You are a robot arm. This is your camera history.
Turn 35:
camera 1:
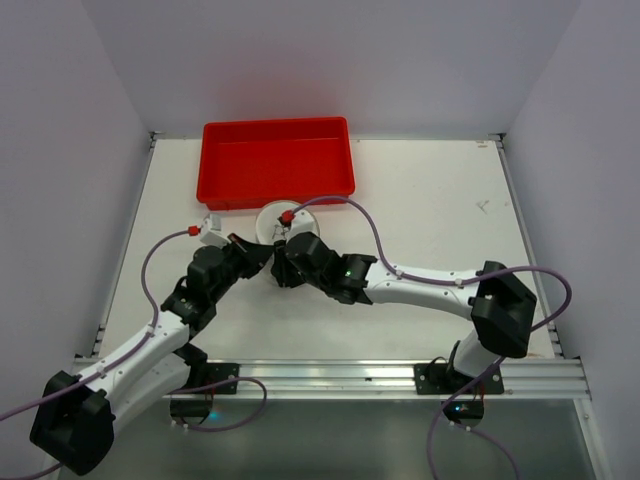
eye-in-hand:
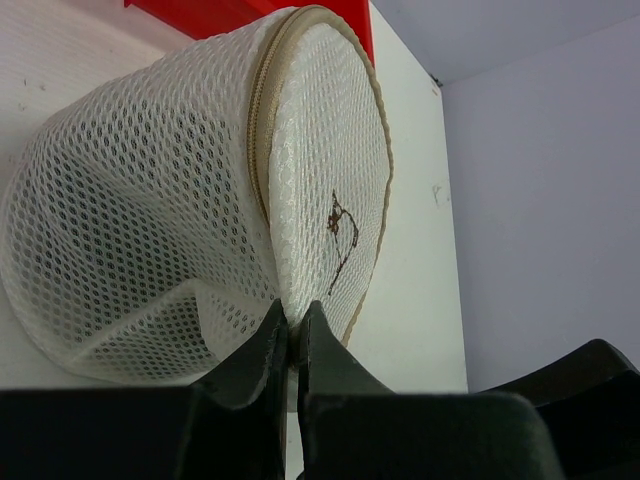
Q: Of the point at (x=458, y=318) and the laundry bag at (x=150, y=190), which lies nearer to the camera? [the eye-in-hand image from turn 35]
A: laundry bag at (x=150, y=190)
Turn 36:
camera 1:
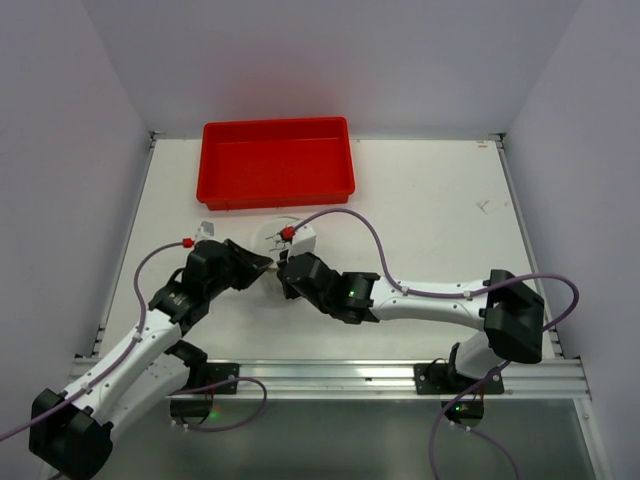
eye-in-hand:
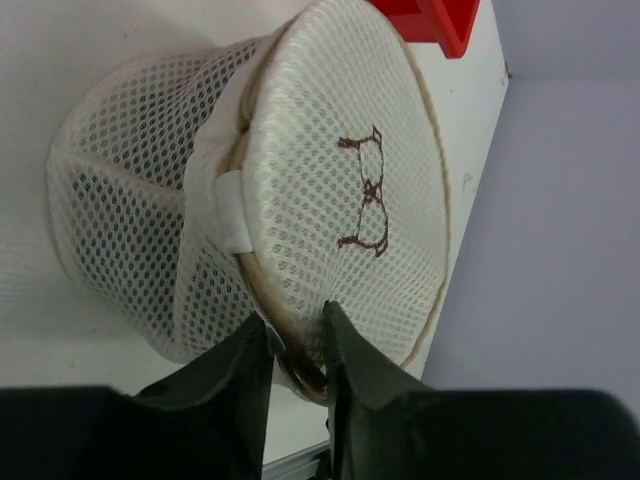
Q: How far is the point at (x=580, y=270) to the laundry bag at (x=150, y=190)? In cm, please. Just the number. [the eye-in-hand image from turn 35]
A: 76.7
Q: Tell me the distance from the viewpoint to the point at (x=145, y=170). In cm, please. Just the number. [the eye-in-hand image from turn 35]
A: 13.3
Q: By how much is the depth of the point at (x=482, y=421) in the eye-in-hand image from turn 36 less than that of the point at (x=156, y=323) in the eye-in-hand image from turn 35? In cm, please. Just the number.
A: 13.5
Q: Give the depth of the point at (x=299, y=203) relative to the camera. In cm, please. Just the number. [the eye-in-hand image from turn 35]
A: 12.0
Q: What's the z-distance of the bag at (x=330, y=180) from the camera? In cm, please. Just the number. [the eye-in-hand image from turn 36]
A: 14.9
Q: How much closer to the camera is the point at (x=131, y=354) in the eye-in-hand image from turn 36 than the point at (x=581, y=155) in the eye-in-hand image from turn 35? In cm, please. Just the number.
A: 47.9
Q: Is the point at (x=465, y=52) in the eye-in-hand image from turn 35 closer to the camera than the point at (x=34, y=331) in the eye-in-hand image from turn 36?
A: no
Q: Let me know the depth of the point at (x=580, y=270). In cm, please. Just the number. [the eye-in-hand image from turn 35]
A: 69.6
